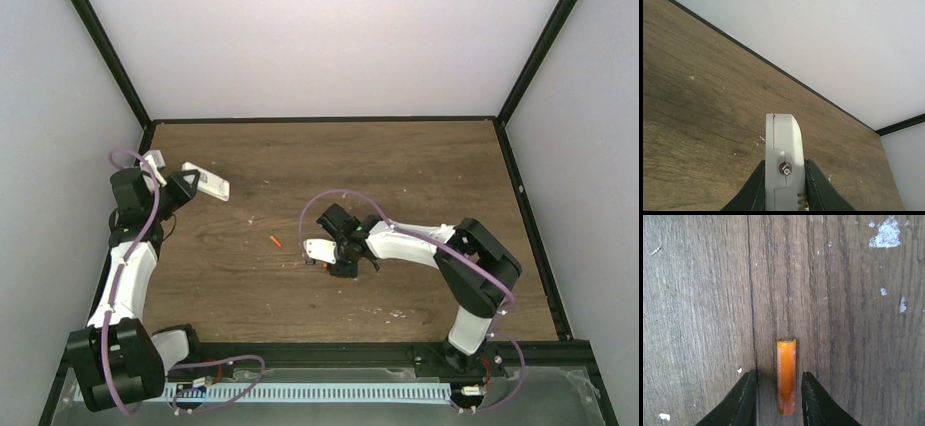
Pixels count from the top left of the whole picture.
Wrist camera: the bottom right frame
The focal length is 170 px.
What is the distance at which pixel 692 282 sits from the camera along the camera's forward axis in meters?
0.088

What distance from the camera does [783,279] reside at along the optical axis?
0.094 meters

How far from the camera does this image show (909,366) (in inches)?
4.48

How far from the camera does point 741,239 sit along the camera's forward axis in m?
0.088

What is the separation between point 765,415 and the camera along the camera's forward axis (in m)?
0.105

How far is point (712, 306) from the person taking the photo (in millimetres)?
91

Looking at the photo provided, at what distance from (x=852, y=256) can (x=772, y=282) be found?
4.8cm

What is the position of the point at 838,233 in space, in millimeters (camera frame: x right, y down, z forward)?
(31, -48, 94)

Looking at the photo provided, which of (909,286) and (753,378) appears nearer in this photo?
(753,378)

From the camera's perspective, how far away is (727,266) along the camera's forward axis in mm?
89

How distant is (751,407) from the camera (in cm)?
8.0

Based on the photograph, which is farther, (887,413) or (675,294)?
(887,413)

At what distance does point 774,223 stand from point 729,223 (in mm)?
23

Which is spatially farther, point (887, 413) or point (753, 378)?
point (887, 413)

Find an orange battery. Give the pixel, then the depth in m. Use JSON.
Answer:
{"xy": [786, 375], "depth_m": 0.095}

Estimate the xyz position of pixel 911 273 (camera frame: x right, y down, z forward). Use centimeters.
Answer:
(7.8, -2.9, 10.4)

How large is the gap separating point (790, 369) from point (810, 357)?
0.62 inches
